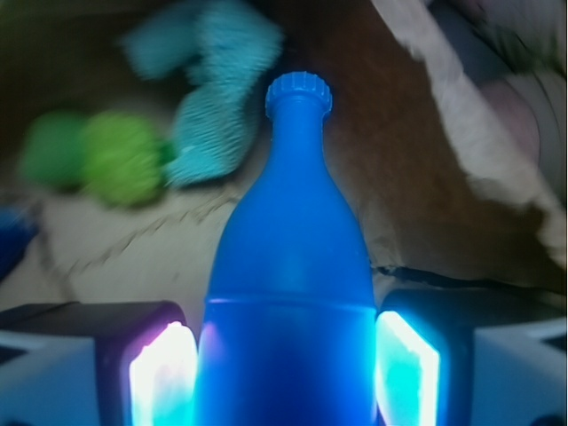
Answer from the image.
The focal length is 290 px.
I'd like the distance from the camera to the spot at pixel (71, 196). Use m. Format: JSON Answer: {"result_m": 0.163}
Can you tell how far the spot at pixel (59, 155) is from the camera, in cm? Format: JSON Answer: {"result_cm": 14.1}
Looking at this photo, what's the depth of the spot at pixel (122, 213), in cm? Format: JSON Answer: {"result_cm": 16.7}
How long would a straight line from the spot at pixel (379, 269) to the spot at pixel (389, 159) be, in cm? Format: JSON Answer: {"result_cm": 6.2}
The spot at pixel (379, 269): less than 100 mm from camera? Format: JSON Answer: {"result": false}
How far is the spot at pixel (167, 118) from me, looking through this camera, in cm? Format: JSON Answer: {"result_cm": 18.5}
